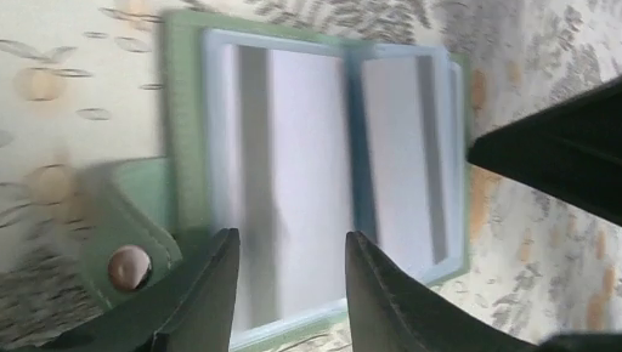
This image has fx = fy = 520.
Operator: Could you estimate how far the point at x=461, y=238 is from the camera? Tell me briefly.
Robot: 25 cm, roughly.
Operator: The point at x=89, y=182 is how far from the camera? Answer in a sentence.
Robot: It's roughly 13 cm from the lens.
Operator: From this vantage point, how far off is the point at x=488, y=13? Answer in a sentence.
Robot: The depth is 28 cm.
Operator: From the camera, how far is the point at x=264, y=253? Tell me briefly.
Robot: 16 cm.
